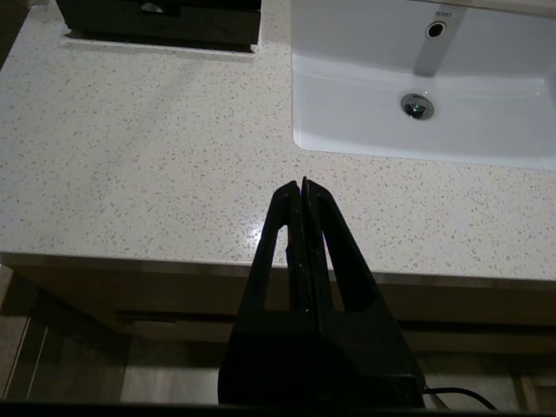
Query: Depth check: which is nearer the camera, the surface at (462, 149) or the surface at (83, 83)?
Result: surface at (83, 83)
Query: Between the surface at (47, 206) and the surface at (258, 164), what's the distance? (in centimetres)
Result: 19.8
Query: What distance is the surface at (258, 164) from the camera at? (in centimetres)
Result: 38.2
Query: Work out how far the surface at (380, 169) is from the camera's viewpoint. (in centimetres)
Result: 39.8
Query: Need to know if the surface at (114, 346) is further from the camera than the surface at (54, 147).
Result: Yes
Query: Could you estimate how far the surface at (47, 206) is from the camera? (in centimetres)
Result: 33.5
